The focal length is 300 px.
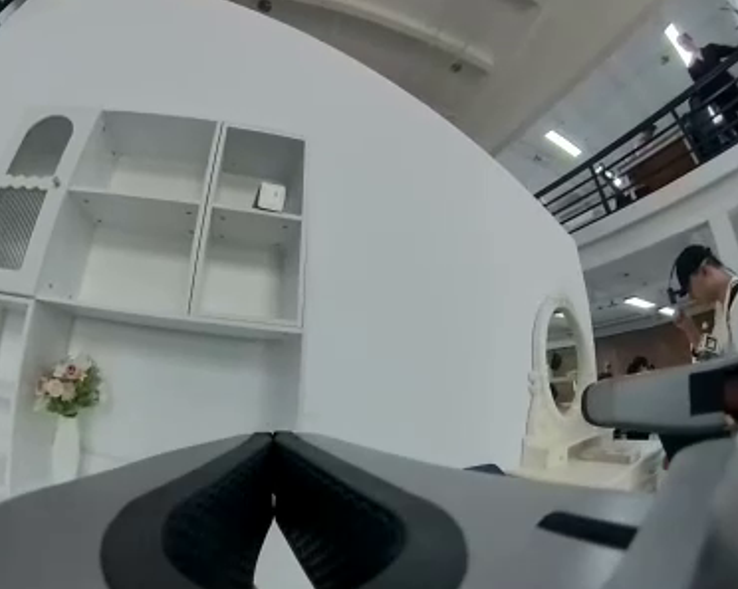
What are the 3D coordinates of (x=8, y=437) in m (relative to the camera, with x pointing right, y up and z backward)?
(-0.769, -0.349, -0.317)

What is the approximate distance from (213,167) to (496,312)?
1333 millimetres

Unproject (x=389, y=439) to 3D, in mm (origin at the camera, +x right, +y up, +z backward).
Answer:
(92, -507, -1035)

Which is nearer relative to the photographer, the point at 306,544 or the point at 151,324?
the point at 306,544

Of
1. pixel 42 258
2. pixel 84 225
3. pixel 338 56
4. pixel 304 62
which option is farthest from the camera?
pixel 338 56

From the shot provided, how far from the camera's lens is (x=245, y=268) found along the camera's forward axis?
93.5 cm

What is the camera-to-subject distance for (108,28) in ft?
2.79

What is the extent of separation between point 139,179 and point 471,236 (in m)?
1.46

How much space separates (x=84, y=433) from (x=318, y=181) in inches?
48.20

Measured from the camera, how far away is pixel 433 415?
1.15 metres

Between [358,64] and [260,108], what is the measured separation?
0.80 m

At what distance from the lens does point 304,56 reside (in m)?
1.36

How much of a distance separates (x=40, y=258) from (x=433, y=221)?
4.761 feet

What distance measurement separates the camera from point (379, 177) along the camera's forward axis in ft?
4.30

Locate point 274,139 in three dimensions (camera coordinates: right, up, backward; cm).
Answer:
(-27.7, 50.4, -86.8)

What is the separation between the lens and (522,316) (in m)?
1.55

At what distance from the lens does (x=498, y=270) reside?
1536mm

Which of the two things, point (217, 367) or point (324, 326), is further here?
point (324, 326)

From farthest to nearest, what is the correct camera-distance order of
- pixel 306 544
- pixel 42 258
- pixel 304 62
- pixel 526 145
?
pixel 526 145 > pixel 304 62 > pixel 42 258 > pixel 306 544

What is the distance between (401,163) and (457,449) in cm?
125.8

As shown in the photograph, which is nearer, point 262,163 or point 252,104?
point 262,163

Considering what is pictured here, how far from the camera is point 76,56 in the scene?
73.9 centimetres

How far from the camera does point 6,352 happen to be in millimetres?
477
